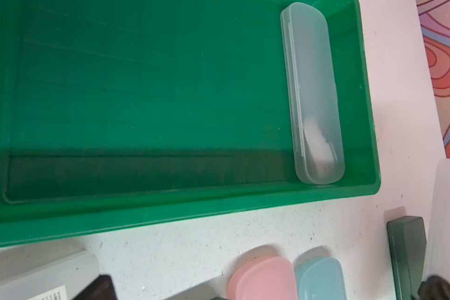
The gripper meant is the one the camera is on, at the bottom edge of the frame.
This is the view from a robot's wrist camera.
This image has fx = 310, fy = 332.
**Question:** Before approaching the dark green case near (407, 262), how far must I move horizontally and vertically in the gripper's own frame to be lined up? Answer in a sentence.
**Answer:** The alignment correction needed for the dark green case near (407, 262) in gripper coordinates is 205 millimeters to the right and 295 millimeters down.

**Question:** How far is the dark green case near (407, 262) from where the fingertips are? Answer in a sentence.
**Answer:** From the end effector fingertips to the dark green case near (407, 262) it is 440 millimeters.

